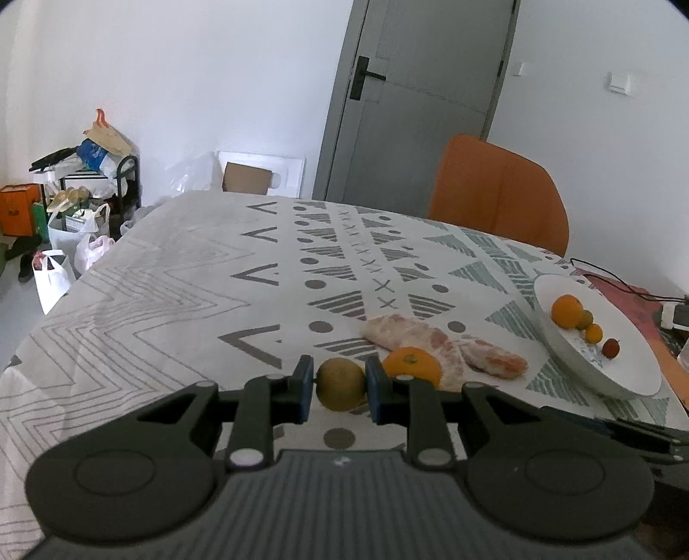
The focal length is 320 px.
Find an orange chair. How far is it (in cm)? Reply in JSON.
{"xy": [500, 190], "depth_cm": 77.9}
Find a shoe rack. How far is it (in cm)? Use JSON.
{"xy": [82, 194], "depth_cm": 127.1}
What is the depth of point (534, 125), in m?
1.19
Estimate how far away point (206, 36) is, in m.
1.13
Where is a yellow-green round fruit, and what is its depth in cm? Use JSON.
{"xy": [340, 384], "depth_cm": 12.8}
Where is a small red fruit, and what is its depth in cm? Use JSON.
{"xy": [610, 348], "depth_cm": 27.9}
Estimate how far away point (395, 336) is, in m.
0.24
